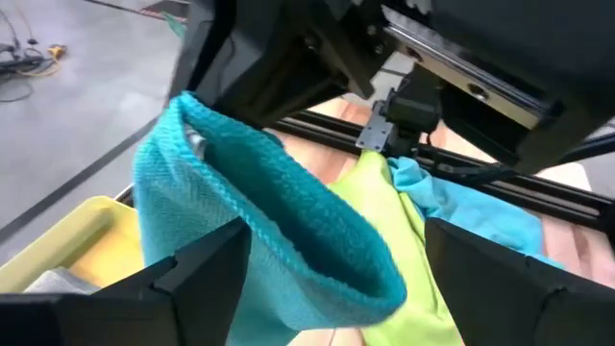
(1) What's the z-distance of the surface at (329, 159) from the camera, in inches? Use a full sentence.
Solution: The camera is separated from the surface at (329, 159) by 23.9 in.
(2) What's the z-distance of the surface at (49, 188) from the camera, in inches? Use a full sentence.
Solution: The camera is separated from the surface at (49, 188) by 62.5 in.
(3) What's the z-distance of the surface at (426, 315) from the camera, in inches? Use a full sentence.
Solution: The camera is separated from the surface at (426, 315) by 15.2 in.
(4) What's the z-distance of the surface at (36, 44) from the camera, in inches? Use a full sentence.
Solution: The camera is separated from the surface at (36, 44) by 102.4 in.
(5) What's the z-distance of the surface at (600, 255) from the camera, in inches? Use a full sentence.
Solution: The camera is separated from the surface at (600, 255) by 19.0 in.
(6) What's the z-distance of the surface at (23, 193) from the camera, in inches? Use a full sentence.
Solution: The camera is separated from the surface at (23, 193) by 61.2 in.
